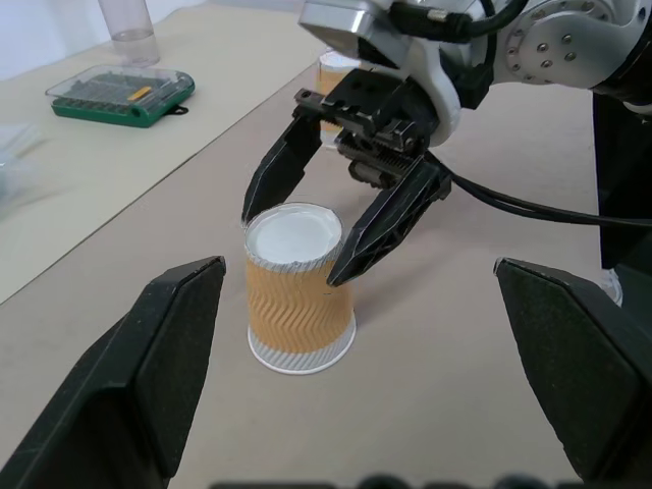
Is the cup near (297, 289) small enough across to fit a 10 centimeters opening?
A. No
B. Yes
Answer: B
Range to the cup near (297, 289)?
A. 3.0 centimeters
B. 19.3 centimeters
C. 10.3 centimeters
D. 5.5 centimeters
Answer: B
